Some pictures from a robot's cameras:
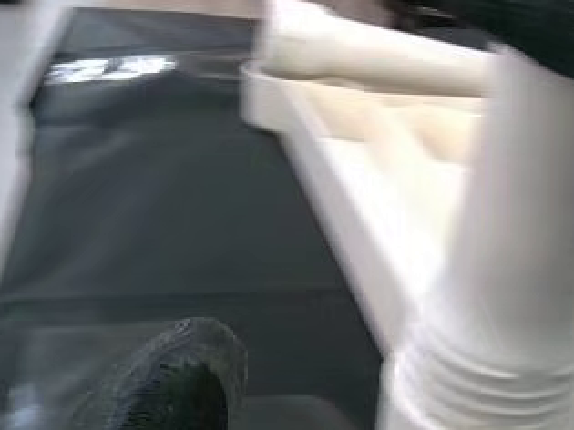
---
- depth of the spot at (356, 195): 313 millimeters
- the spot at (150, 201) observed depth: 372 millimeters
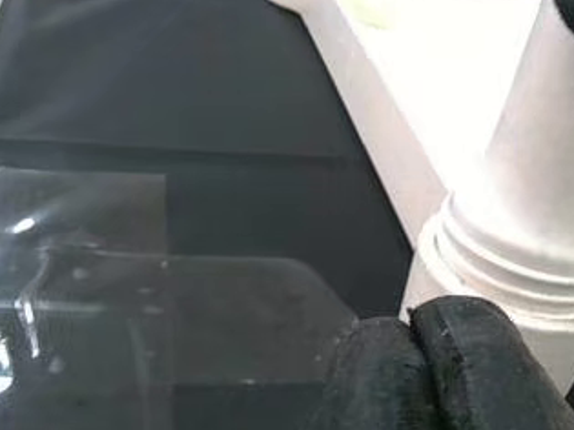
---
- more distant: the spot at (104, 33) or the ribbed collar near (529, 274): the spot at (104, 33)
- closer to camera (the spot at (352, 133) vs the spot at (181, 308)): the spot at (181, 308)
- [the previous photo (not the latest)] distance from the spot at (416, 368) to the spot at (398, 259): 75 millimeters
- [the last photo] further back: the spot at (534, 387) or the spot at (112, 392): the spot at (112, 392)
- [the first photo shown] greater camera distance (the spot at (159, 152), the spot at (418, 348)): the spot at (159, 152)
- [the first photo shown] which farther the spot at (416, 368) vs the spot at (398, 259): the spot at (398, 259)
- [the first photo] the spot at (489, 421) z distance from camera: 176 millimeters
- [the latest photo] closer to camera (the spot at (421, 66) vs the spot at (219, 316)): the spot at (219, 316)
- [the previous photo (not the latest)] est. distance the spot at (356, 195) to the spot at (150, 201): 112 millimeters
